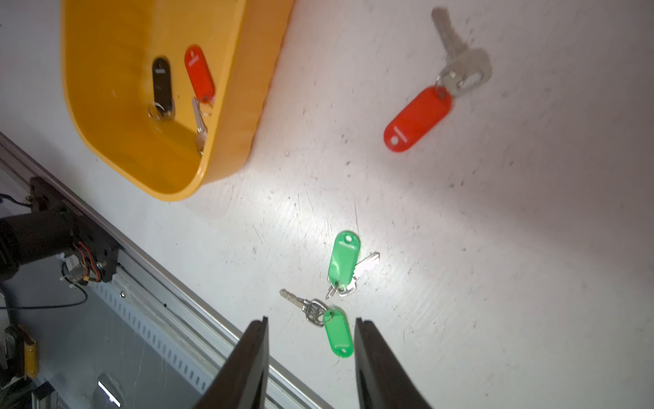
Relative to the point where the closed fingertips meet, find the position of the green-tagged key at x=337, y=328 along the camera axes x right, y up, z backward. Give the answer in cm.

(2.0, -6.0, -12.3)

